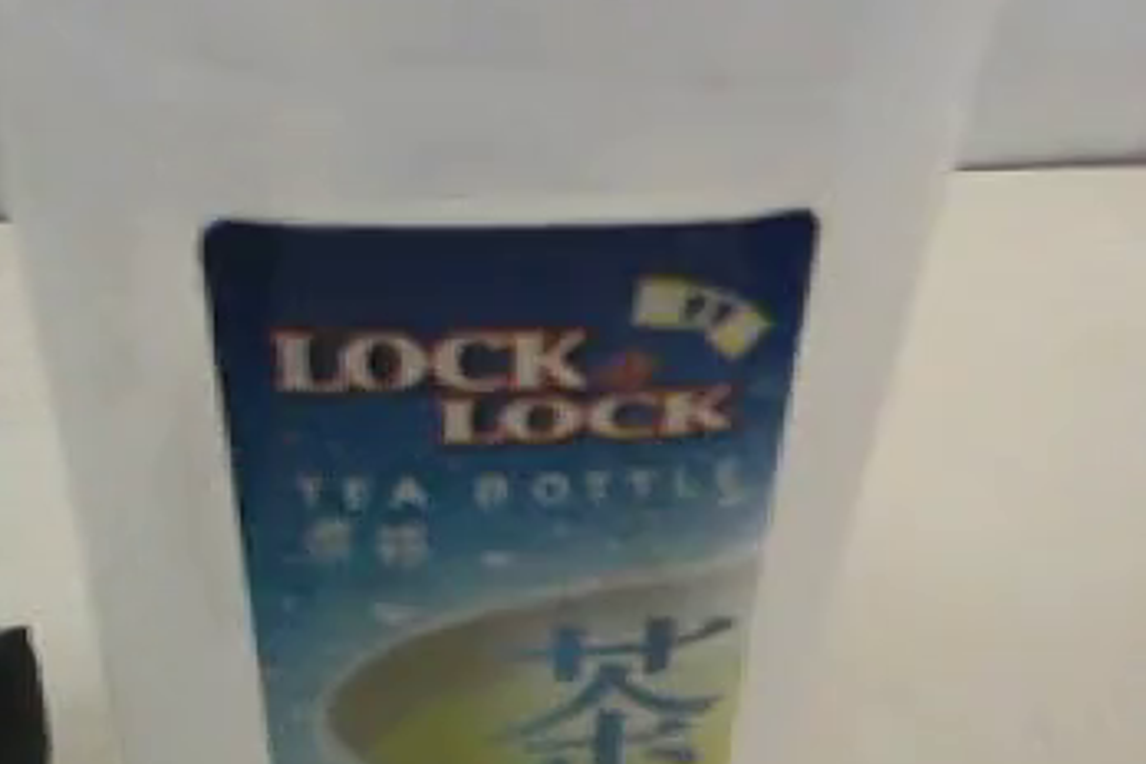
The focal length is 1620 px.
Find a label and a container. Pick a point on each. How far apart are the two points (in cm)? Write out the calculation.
Label: pixel (508, 436), depth ≈ 10.9 cm
Container: pixel (489, 51), depth ≈ 9.0 cm
Offset across the image ≈ 2.2 cm
Depth offset = 10.9 - 9.0 = 1.9 cm
Straight-line distance = sqrt(offset across the image^2 + depth offset^2) = sqrt(2.2^2 + 1.9^2) = 2.9 cm
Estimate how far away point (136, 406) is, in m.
0.112
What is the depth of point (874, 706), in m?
0.227
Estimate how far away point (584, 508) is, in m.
0.114
